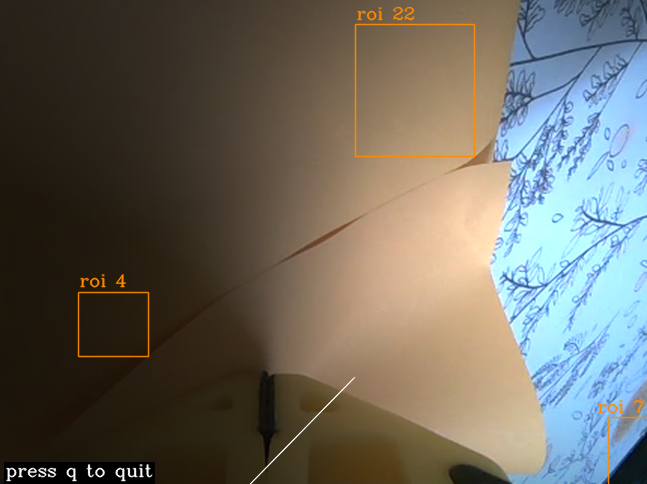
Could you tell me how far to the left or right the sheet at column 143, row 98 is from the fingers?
14 mm to the left

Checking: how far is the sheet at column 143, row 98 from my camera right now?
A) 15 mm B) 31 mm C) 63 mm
C

